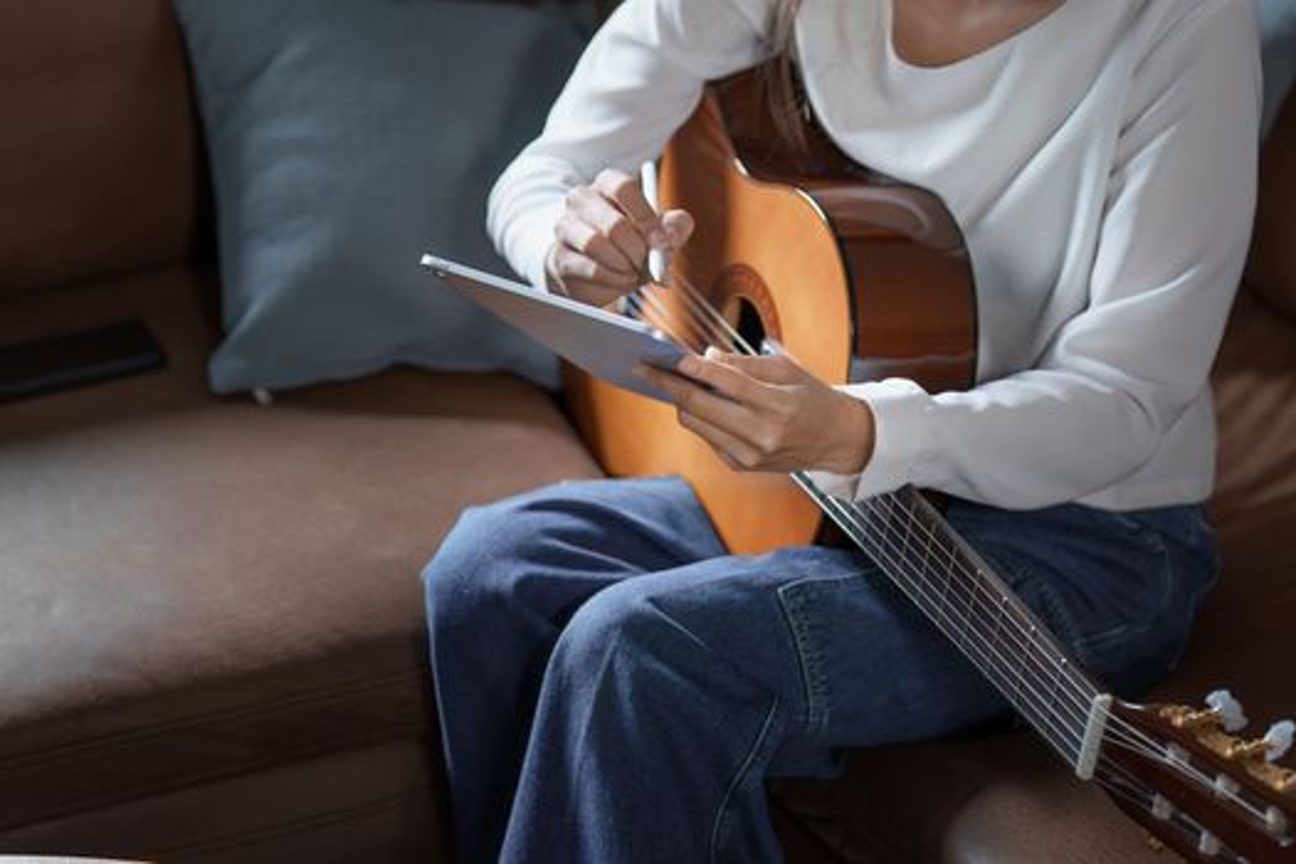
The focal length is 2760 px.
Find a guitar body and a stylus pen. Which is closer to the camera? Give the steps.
Guitar body: pixel (788, 292), depth: about 208.0 cm
Stylus pen: pixel (652, 203), depth: about 235.4 cm
Compare the depths: 208.0 < 235.4
Closer to the camera: guitar body
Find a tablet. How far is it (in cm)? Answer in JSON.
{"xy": [566, 327], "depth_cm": 190.4}
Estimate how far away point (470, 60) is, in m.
2.474
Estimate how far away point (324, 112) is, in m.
2.443
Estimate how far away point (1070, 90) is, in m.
2.019
